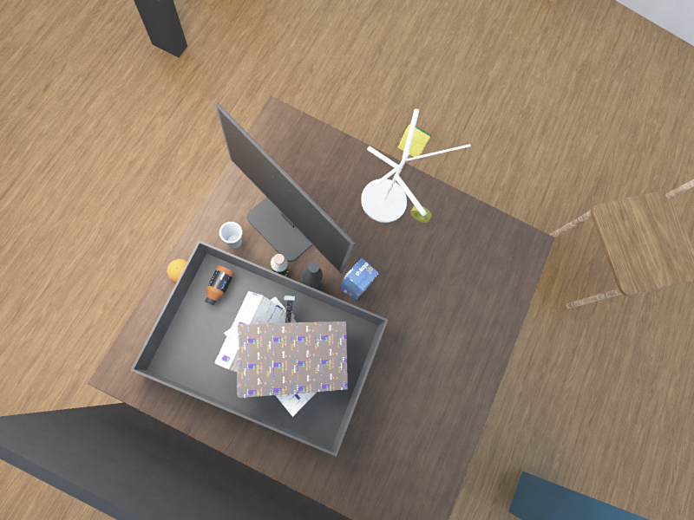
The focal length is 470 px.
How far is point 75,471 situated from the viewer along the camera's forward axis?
944 mm

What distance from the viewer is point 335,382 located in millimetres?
1330

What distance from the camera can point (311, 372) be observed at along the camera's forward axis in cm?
131.1

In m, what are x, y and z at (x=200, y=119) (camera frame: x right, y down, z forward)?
(-0.795, -0.767, 2.569)

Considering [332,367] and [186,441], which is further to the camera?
[186,441]

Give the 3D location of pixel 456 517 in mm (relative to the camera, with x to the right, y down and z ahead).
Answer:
(511, 1202, 2199)

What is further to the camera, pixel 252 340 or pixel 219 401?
pixel 219 401

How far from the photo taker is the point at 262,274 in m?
1.451

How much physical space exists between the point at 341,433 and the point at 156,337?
0.590 m

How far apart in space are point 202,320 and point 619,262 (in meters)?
1.801

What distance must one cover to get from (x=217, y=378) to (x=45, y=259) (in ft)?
4.746

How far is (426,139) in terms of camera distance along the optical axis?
1.343 m

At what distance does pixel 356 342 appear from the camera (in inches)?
57.83

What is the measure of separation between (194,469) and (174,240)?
1300mm

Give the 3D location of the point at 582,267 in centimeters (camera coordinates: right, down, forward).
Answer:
(129.3, 4.0, 259.1)

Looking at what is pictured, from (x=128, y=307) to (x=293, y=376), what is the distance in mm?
1343

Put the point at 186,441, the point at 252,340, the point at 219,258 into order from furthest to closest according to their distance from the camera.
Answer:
the point at 186,441, the point at 219,258, the point at 252,340

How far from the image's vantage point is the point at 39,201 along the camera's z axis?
2361 millimetres

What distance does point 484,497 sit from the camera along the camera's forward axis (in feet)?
7.335

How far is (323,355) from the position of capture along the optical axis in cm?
132.7

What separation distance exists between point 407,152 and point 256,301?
0.582 meters

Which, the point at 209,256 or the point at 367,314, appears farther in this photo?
the point at 209,256

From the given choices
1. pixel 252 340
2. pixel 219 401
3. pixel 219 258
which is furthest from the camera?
pixel 219 258
